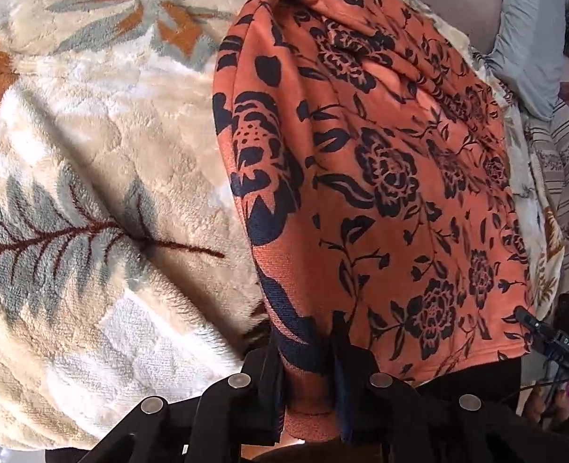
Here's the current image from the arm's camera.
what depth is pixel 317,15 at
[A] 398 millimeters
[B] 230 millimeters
B
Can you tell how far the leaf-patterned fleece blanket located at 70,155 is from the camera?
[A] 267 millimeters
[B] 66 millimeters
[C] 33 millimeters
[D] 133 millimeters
D
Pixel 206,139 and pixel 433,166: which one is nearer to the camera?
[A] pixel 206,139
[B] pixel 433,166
A
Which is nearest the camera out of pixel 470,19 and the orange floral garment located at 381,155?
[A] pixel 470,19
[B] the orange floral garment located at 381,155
B
